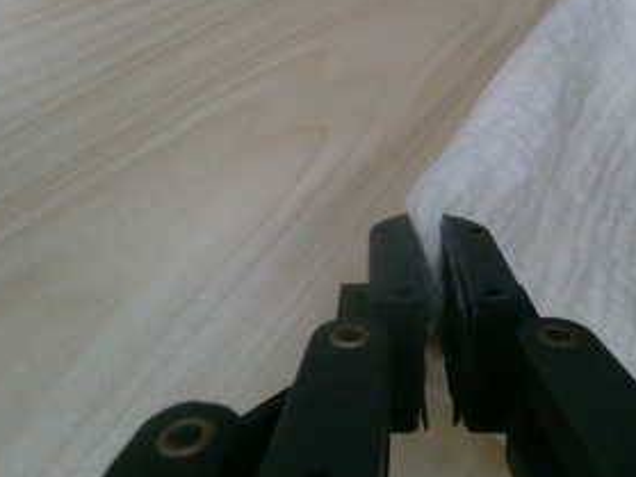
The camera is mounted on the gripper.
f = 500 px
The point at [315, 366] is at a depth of 6.7 cm.
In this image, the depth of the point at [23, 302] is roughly 12.0 cm.
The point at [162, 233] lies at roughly 13.5 cm from the camera.
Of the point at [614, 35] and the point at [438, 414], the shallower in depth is the point at [438, 414].
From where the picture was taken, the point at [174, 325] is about 12.5 cm away.
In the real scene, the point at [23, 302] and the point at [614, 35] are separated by 27.5 cm, point to point.
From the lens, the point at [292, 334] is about 13.0 cm away.
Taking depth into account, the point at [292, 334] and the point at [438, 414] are 4.2 cm apart.
